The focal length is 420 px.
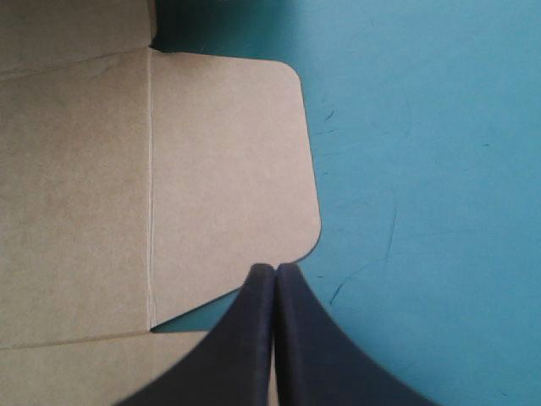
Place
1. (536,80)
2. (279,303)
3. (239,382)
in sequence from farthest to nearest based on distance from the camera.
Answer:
(536,80), (279,303), (239,382)

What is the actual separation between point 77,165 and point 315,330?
20.7 centimetres

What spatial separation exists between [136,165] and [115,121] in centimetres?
3.4

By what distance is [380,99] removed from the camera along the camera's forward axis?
0.767ft

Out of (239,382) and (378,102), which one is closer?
(239,382)

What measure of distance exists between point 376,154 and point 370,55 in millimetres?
63

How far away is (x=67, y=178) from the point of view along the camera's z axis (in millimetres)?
244

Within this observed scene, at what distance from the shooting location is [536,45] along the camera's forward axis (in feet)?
0.750

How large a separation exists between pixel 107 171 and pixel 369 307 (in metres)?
0.160

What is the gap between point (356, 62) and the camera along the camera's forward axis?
0.797ft

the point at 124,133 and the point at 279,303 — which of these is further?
the point at 124,133

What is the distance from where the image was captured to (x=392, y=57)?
0.789 ft

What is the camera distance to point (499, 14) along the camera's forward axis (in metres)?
0.238

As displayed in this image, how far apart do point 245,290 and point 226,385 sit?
0.036 m

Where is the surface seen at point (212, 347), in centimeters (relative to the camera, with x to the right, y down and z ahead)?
(-1.0, 2.6, 7.8)

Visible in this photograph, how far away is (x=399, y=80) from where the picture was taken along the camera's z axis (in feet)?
0.773

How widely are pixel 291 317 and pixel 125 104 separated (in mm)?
205

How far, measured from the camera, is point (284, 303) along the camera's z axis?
96 millimetres

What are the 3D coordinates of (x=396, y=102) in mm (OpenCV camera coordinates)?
(70, -56, 232)

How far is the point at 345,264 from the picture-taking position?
21.2cm

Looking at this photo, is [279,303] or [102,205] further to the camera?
[102,205]

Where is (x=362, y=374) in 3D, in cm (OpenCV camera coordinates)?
(1.5, 2.8, 7.0)

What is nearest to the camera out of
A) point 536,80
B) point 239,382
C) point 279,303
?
point 239,382
